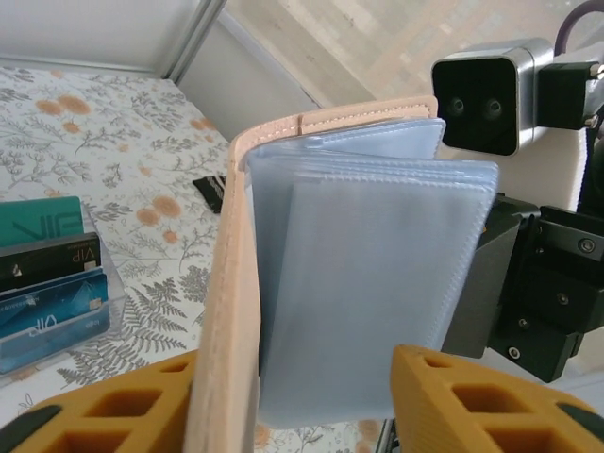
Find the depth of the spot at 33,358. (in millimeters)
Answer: around 292 millimeters
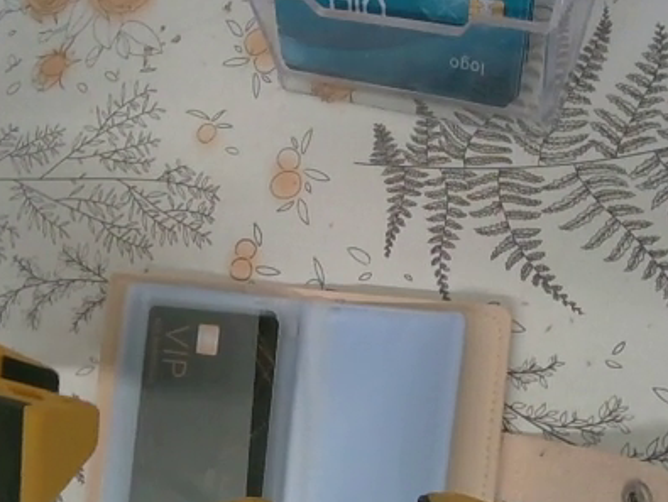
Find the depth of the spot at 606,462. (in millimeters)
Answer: around 205 millimeters
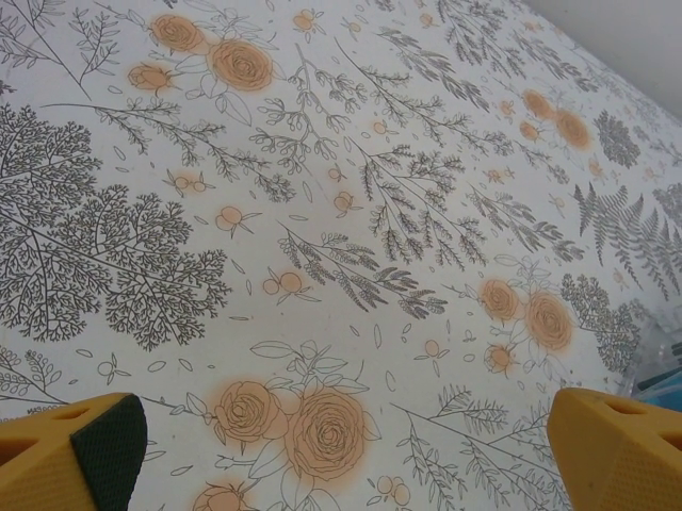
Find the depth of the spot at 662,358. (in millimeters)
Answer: around 286 millimeters
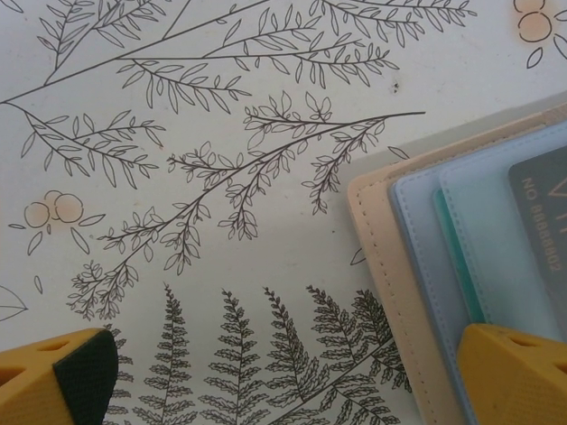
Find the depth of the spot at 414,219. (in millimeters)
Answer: around 99 millimeters
